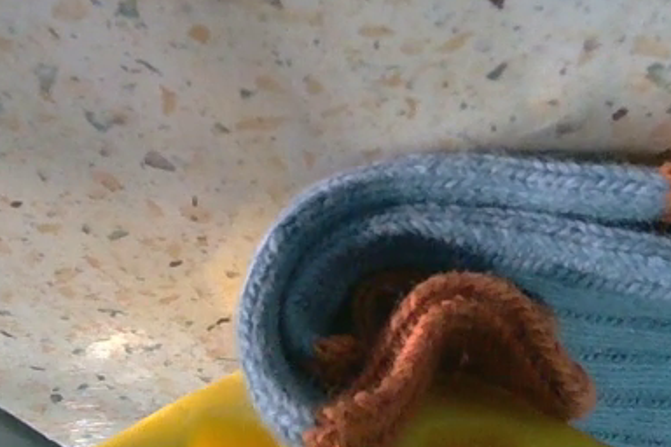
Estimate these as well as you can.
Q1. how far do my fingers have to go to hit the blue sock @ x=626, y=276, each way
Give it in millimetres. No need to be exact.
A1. right 29 mm / up 26 mm / back 9 mm

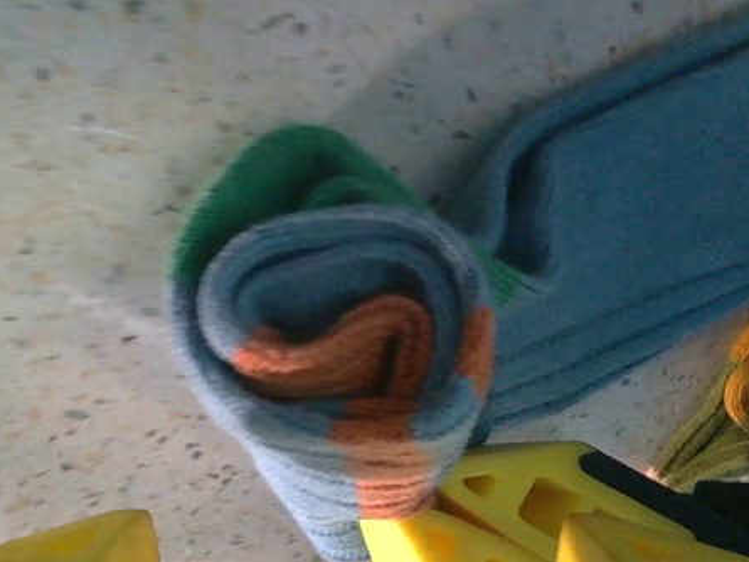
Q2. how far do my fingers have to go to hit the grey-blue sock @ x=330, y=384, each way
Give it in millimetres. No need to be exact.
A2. left 4 mm / up 16 mm / forward 18 mm

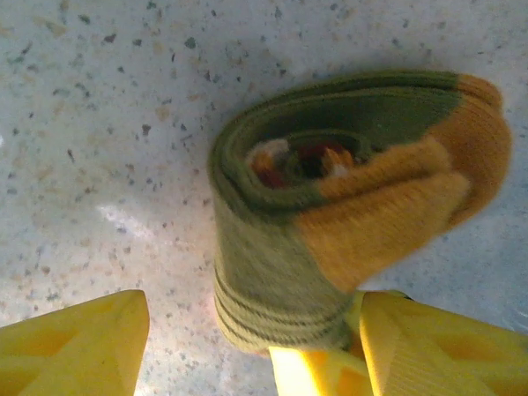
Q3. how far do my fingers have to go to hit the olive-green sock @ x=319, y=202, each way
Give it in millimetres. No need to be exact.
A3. right 16 mm / up 31 mm / forward 5 mm

